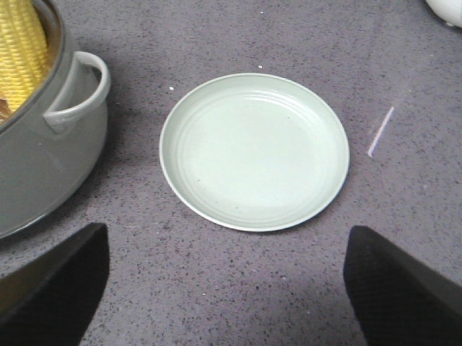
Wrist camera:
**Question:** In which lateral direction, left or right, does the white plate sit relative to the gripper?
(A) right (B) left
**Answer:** A

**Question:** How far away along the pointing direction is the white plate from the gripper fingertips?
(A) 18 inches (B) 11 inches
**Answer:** B

